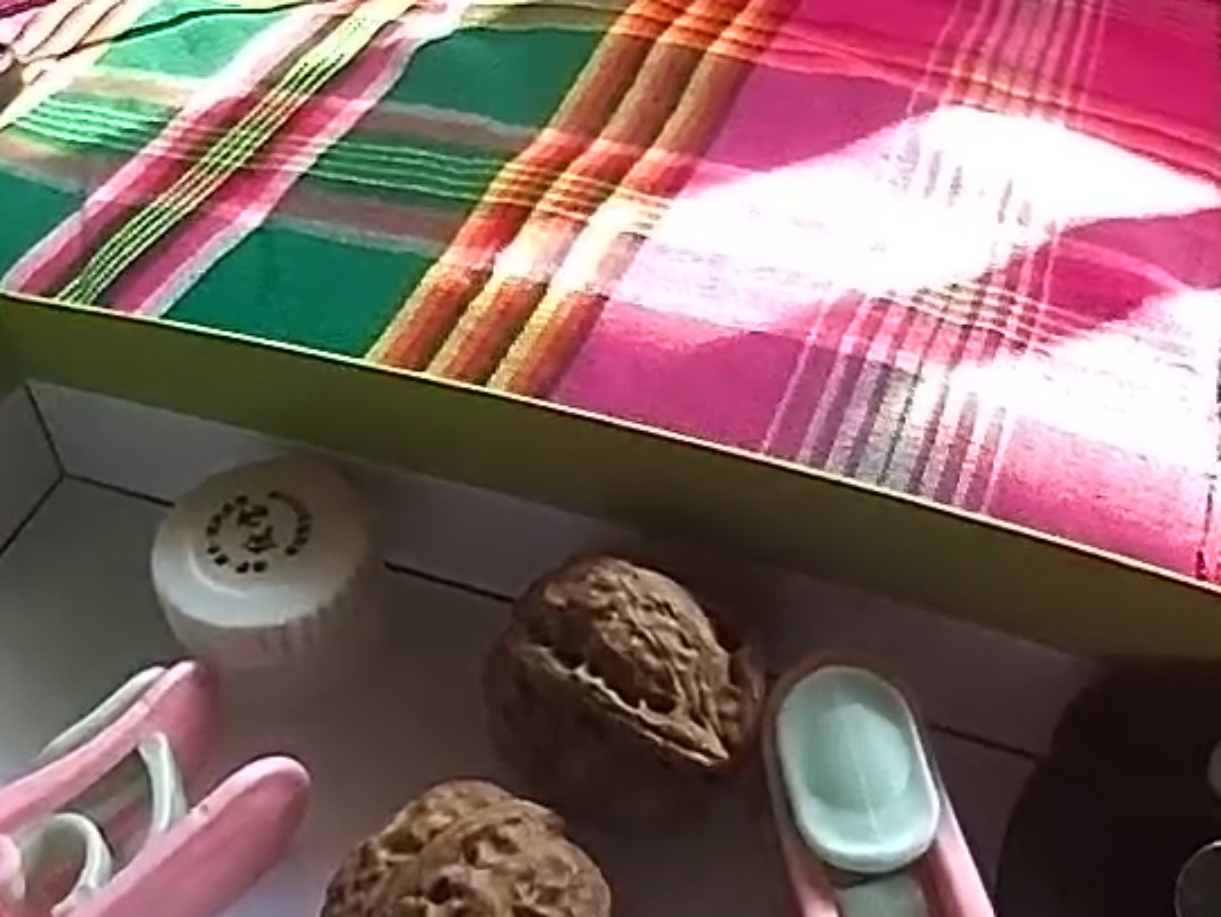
Is the white cap at (x=262, y=557) less broad than 2 in? (Y/N) -> Y.
Identify the direction, left or right, in which the white cap at (x=262, y=557) must move to be horizontally centred in the picture. -> right
Locate the black disc first; is the white cap at (x=262, y=557) on its left or right side in the image? -> left
Within the camera frame, is the white cap at (x=262, y=557) situated up or down from the black disc? -> up
